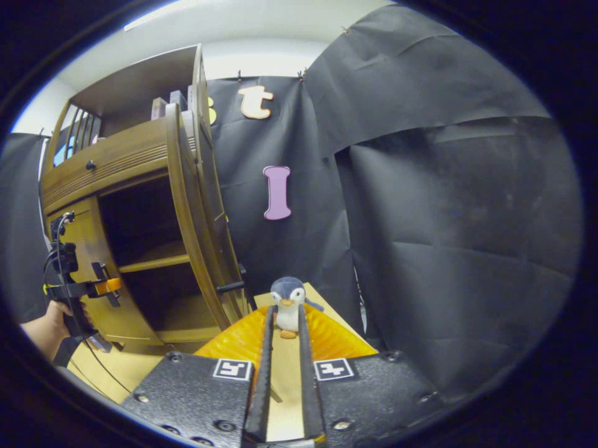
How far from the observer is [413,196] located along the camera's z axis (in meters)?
0.53

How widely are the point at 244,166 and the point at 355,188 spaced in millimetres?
567

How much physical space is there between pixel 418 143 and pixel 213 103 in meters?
1.05

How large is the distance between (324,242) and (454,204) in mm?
818

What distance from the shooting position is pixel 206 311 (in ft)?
1.92

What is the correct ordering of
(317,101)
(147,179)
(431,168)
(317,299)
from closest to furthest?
(147,179) → (431,168) → (317,299) → (317,101)

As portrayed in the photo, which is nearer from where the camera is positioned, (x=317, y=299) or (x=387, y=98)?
(x=387, y=98)

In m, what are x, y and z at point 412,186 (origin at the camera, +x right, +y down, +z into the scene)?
(0.342, -0.129, 0.524)

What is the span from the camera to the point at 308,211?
1.11 metres

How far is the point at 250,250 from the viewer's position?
1066 millimetres

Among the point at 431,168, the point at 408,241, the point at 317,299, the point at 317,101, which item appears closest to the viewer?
the point at 431,168

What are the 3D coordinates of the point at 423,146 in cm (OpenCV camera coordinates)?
(35.3, -24.7, 44.3)

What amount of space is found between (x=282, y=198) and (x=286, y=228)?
7.31 inches

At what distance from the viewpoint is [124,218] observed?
20.32 inches

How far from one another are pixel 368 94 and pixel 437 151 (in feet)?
1.10

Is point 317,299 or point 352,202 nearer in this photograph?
point 317,299

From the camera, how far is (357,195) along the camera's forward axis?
2.823ft

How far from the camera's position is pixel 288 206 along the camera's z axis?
1077 millimetres

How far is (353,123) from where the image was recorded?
66.5cm

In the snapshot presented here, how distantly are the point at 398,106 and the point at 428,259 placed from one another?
522 mm

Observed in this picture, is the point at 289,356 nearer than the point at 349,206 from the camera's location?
Yes

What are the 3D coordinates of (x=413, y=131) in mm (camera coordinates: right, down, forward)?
(335, -301, 447)

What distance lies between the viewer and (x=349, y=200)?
97.8cm
